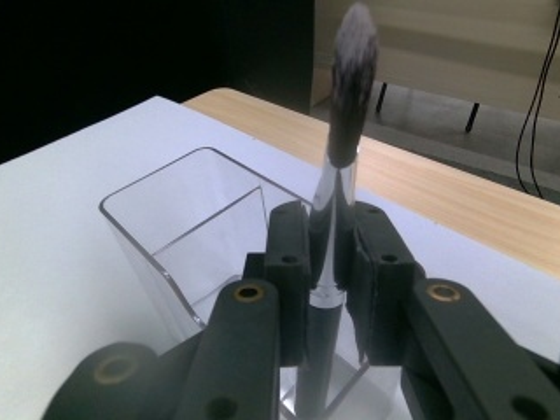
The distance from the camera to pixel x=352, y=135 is 0.077m.
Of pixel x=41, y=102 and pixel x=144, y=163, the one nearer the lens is pixel x=144, y=163.
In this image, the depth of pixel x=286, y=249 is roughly 0.081m.
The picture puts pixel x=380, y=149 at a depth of 0.392m.
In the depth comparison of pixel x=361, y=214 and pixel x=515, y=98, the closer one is pixel x=361, y=214.
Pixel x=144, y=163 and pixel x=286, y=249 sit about 0.330m from each other.
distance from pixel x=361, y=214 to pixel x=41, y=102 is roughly 0.758m
